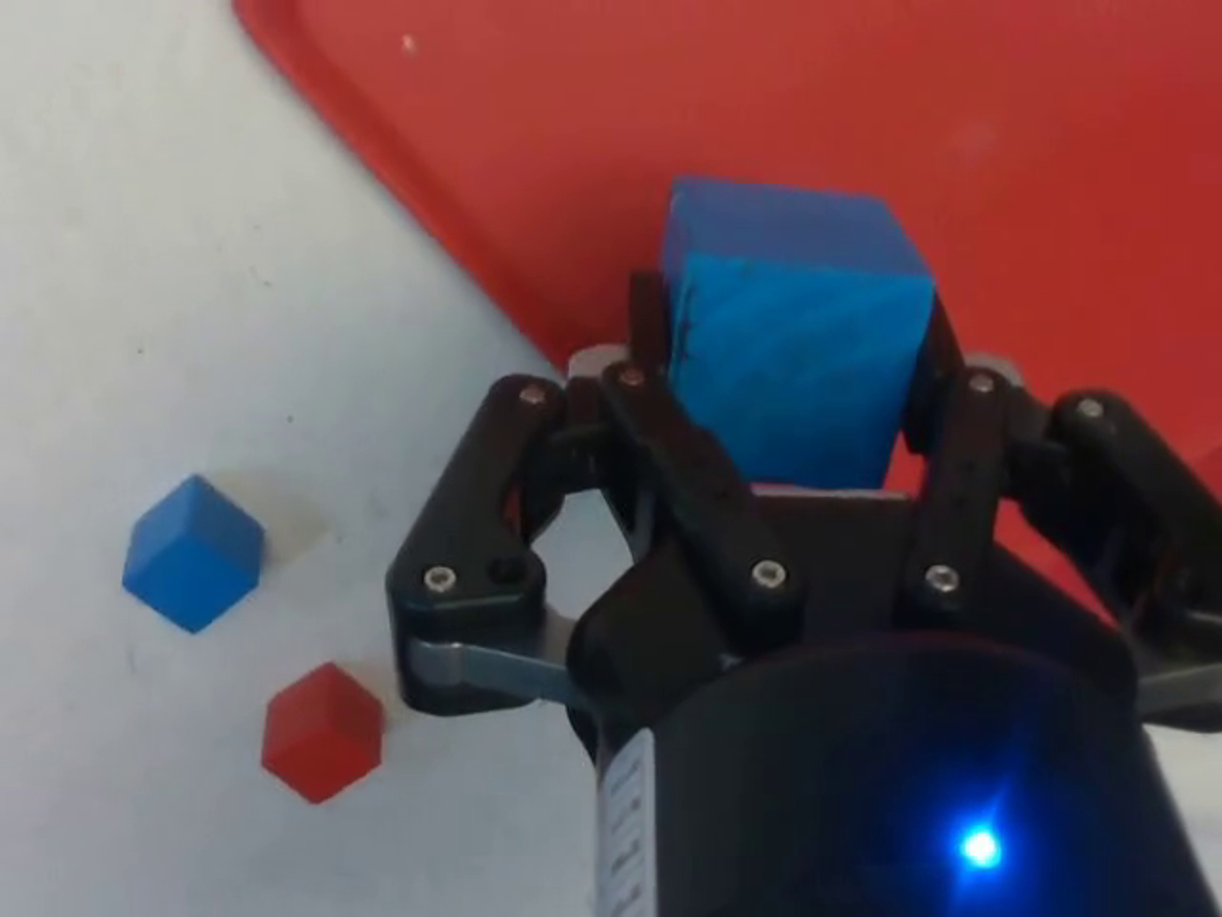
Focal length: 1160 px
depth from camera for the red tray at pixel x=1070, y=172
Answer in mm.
337 mm
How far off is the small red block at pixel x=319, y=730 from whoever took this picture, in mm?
373 mm
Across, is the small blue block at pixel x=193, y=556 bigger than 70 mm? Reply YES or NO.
NO
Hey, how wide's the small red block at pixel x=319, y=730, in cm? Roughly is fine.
4 cm
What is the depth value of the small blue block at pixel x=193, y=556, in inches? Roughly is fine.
13 in
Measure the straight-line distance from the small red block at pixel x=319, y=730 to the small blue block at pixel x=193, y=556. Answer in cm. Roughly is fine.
7 cm
